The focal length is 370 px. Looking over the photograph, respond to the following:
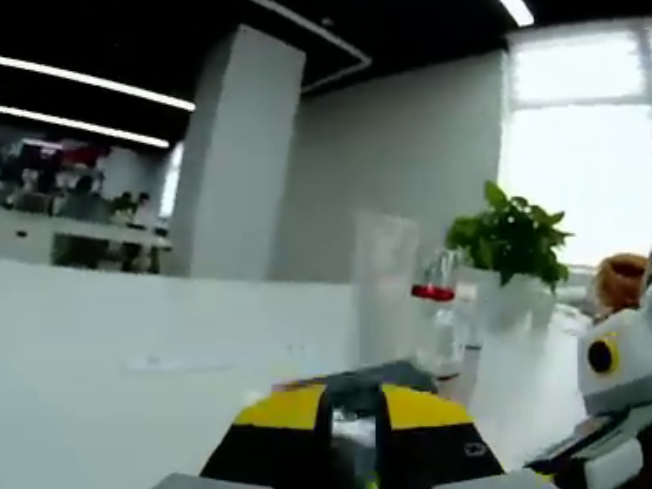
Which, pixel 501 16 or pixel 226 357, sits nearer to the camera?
pixel 226 357

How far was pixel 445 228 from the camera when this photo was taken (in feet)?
8.332

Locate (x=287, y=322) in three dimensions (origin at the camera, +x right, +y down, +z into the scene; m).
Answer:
(-0.070, 0.143, 0.660)

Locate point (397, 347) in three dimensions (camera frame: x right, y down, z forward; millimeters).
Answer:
(57, 84, 287)

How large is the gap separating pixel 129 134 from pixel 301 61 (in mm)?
2944

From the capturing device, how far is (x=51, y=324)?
37.2 centimetres

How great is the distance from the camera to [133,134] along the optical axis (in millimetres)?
4531

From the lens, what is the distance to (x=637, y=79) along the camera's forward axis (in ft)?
5.120

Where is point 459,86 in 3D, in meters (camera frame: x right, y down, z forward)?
(1.034, -1.219, 2.536)

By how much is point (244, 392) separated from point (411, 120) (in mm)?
2879

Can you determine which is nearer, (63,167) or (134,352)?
(134,352)

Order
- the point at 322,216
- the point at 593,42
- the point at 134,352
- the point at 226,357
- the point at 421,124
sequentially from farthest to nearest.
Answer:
the point at 322,216
the point at 421,124
the point at 593,42
the point at 226,357
the point at 134,352

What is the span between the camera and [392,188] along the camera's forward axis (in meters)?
2.936

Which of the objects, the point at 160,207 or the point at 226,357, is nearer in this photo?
the point at 226,357

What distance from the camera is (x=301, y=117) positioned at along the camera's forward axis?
3962mm

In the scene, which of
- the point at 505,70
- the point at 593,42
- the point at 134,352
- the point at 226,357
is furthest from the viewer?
the point at 505,70

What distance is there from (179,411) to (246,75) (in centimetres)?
290.8

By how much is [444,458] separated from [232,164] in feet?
9.360

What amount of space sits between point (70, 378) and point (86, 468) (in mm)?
138

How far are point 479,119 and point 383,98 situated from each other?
1.006m

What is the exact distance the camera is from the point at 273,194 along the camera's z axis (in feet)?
9.870

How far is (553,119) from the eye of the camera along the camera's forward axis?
2.027 metres

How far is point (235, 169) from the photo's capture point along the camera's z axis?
108.89 inches
